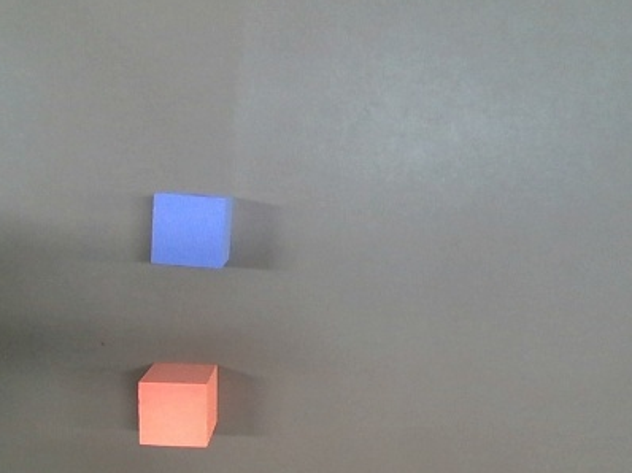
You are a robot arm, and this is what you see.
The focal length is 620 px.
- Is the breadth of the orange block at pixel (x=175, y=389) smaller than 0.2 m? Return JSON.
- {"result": true}
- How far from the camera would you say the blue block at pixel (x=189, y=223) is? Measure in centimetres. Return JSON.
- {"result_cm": 51.2}
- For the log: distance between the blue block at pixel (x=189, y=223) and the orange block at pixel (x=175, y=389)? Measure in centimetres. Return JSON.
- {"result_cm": 15.0}
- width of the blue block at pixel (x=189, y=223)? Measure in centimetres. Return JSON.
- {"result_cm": 6.4}
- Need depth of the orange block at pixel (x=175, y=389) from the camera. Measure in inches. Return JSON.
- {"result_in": 21.5}
